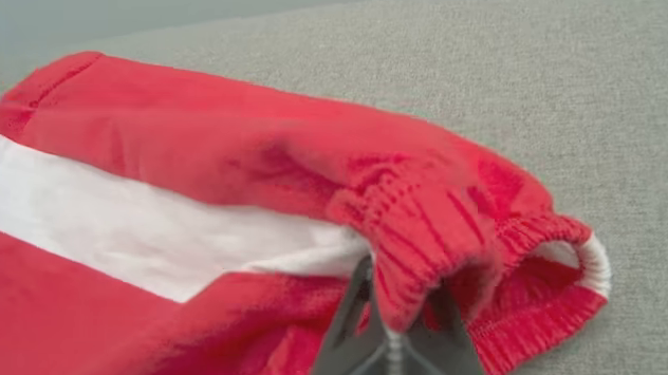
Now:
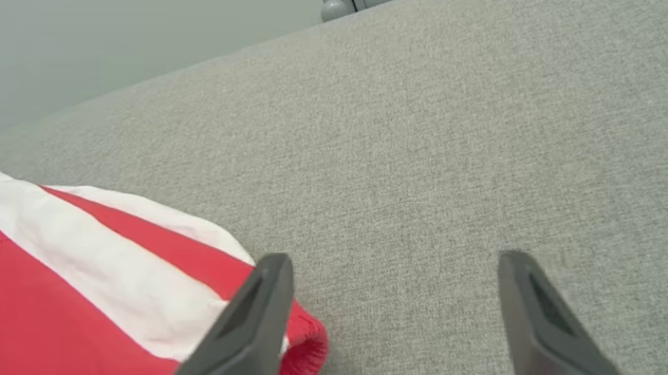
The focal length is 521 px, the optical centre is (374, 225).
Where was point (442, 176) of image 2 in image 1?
[594, 193]
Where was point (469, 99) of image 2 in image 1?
[624, 108]
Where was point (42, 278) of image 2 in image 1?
hidden
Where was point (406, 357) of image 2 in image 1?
out of view
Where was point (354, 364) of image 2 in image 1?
out of view
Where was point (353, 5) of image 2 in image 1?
out of view
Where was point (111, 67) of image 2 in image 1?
out of view
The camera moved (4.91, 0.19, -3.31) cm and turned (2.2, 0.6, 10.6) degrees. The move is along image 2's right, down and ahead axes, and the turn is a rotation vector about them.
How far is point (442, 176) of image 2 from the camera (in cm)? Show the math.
Match in image 1: (594, 193)
Lens distortion: small
With the camera's turn undone = (594, 193) rotated by (-2.2, -0.6, -10.6) degrees = (579, 174)
Parallax in x = 579 - 442 = 137 px
Pixels from centre = 579 - 374 = 205 px
Depth = (focal length × move right - pixels from centre × move ahead) / parallax = (521 × 4.91 - 205 × (-3.31)) / 137 = (2558.11 - (-678.55)) / 137 = 3236.66 / 137 = 23.6 cm
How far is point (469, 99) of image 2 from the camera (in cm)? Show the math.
Match in image 1: (624, 108)
Lens distortion: small
With the camera's turn undone = (624, 108) rotated by (-2.2, -0.6, -10.6) degrees = (592, 87)
Parallax in x = 592 - 469 = 123 px
Pixels from centre = 592 - 374 = 218 px
Depth = (focal length × move right - pixels from centre × move ahead) / parallax = (521 × 4.91 - 218 × (-3.31)) / 123 = (2558.11 - (-721.58)) / 123 = 3279.69 / 123 = 26.7 cm
